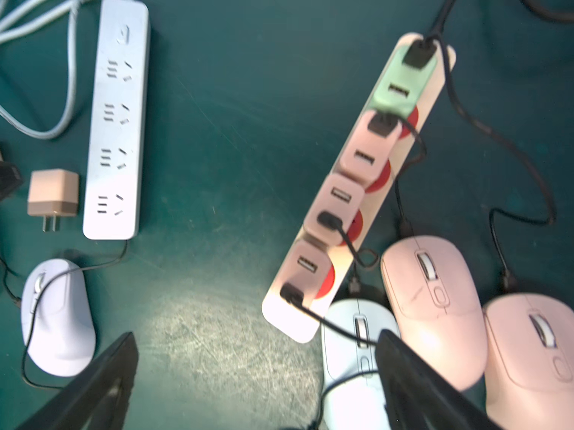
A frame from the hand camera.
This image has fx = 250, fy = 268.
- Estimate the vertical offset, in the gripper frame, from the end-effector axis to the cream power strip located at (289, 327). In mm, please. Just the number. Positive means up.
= -85
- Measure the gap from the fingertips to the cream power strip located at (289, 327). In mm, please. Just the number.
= 121
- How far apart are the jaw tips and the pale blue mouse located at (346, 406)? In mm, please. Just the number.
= 146
